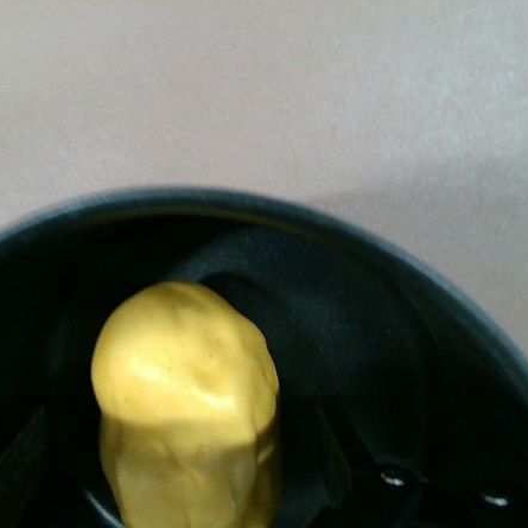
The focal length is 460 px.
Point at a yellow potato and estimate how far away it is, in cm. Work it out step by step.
Position in the image: (184, 399)
Endpoints: (99, 407), (276, 403)
Apparent size = sqrt((276 - 99)**2 + (407 - 403)**2) = 177 px
True size ~ 5.3 cm
Distance = focal length * true size / apparent size = 460 * 5.3 / 177 = 13.8 cm
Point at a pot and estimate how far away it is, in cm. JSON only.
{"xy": [186, 201], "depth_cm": 8.4}
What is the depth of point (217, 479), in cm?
12.8
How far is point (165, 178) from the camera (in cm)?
17.1
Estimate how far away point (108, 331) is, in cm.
14.1
